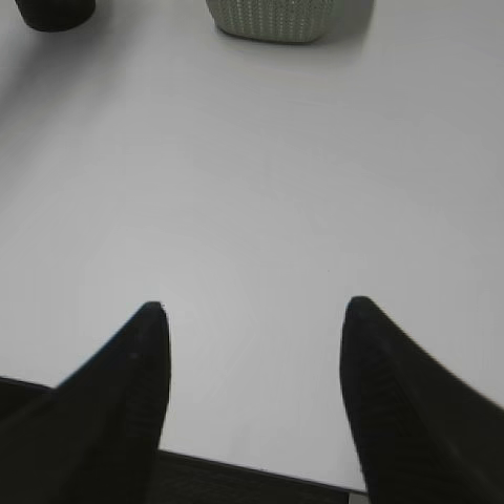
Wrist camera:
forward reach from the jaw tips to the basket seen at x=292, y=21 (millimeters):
424
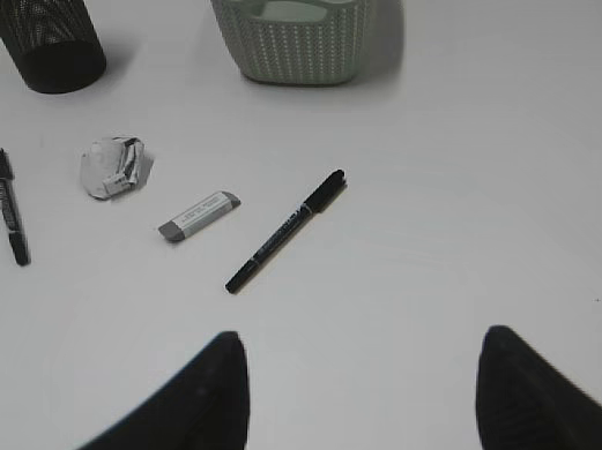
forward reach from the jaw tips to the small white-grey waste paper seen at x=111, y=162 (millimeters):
349
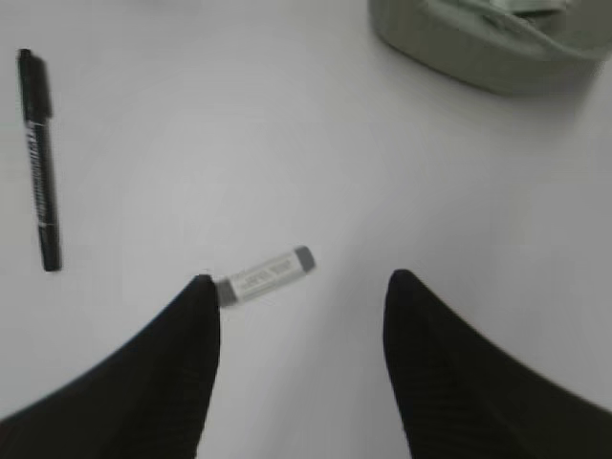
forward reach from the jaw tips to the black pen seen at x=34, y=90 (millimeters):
201
